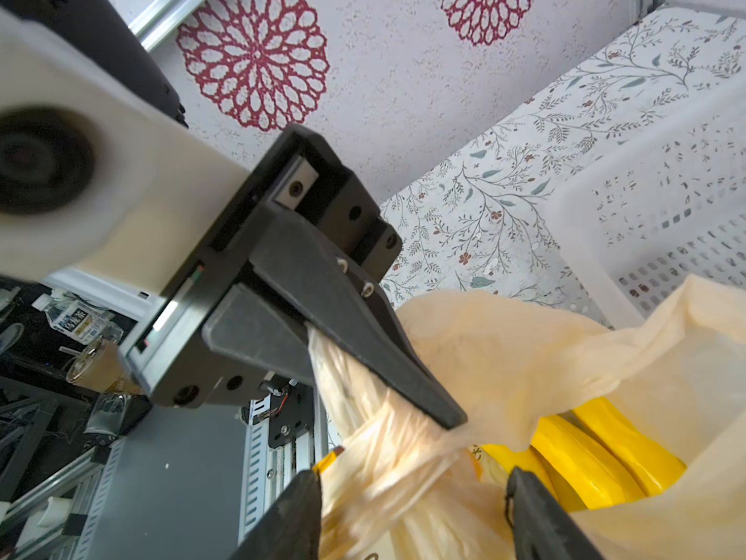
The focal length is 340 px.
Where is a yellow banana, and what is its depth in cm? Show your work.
Location: (617, 485)
Edge pixels: (567, 480), (604, 448)
Apparent size = sqrt((604 - 567)**2 + (480 - 448)**2) = 49 px
Physical size ~ 3.0 cm
Distance from the camera = focal length * physical size / apparent size = 340 * 3.0 / 49 = 20.8 cm
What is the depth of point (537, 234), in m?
0.431
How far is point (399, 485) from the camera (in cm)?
9.8
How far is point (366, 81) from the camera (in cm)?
57.5
